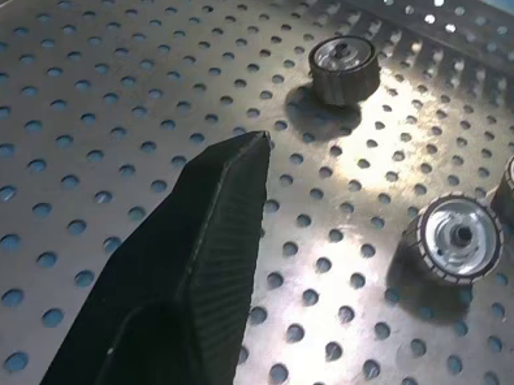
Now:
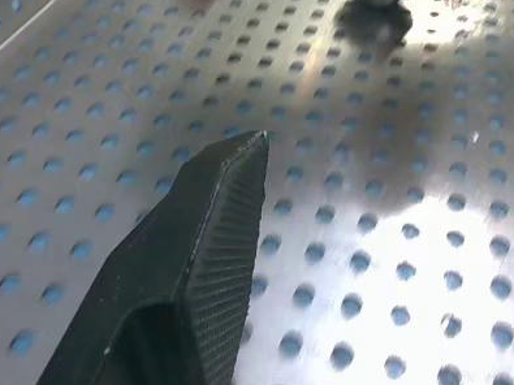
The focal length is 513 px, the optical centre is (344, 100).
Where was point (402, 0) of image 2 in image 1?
[354, 102]
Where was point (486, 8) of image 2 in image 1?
[432, 129]
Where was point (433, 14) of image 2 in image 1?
[380, 124]
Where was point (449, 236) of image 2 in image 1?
[315, 384]
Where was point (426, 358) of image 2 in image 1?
out of view
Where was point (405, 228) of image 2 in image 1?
[274, 365]
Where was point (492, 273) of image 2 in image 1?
out of view
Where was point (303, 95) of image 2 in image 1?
hidden
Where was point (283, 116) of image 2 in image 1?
hidden
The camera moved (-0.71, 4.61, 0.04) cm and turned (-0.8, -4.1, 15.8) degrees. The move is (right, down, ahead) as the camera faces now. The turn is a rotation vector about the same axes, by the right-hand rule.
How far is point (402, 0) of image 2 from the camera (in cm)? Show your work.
In image 1: (354, 102)
Lens distortion: small
Without the rotation = (354, 102) rotated by (0.8, 4.1, -15.8) degrees = (390, 87)
Parallax in y = 87 - 0 = 87 px
Pixels from centre = 87 - 100 = -13 px
Depth = (focal length * move down - pixels from centre * move ahead) / parallax = (513 * 4.61 - (-13) * 0.04) / 87 = (2364.93 - (-0.52)) / 87 = 2365.45 / 87 = 27.2 cm
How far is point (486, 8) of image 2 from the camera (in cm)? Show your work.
In image 1: (432, 129)
Lens distortion: small
Without the rotation = (432, 129) rotated by (0.8, 4.1, -15.8) degrees = (474, 92)
Parallax in y = 92 - 8 = 84 px
Pixels from centre = 92 - 100 = -8 px
Depth = (focal length * move down - pixels from centre * move ahead) / parallax = (513 * 4.61 - (-8) * 0.04) / 84 = (2364.93 - (-0.32)) / 84 = 2365.25 / 84 = 28.2 cm
